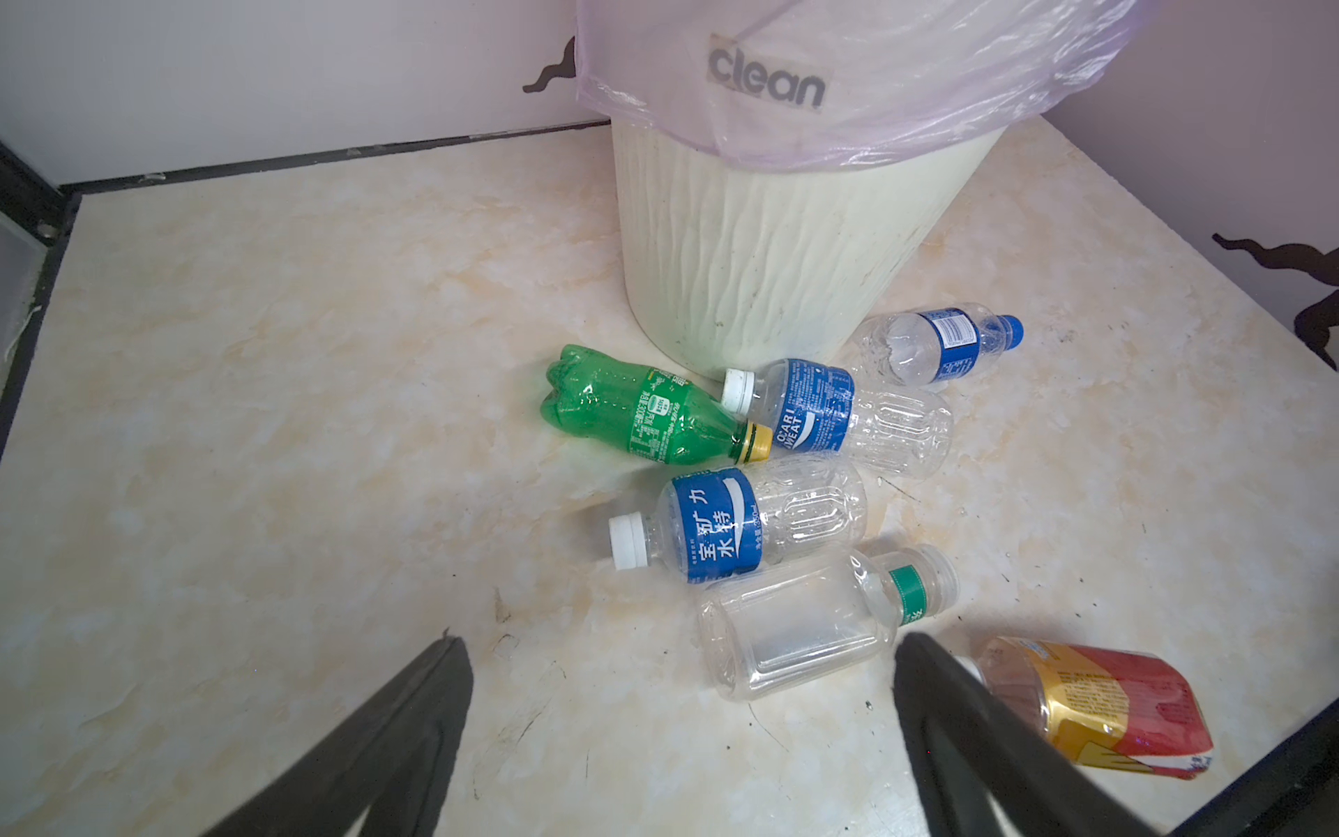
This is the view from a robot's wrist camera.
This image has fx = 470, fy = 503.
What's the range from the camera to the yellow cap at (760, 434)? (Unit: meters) ~0.320 meters
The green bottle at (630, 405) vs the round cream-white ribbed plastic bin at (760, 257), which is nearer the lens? the round cream-white ribbed plastic bin
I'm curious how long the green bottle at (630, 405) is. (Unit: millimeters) ~156 millimeters
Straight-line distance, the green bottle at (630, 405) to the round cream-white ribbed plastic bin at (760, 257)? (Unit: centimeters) ~12.0 centimeters
